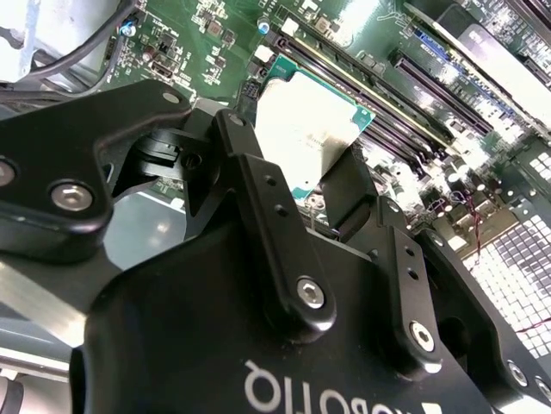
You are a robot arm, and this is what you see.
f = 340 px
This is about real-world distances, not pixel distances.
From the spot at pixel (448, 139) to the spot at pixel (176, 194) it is 8 inches.
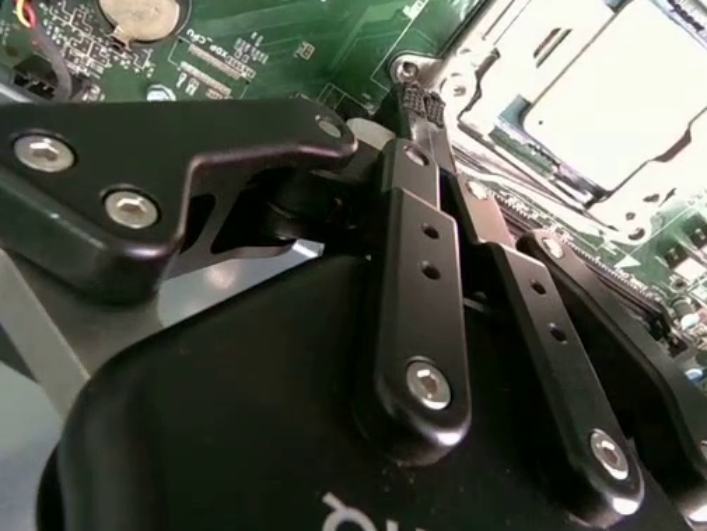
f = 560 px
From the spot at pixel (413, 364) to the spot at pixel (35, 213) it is 2 inches.
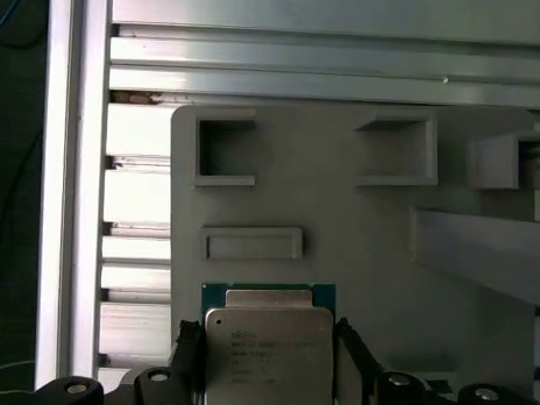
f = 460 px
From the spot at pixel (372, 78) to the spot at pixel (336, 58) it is 1 inch.
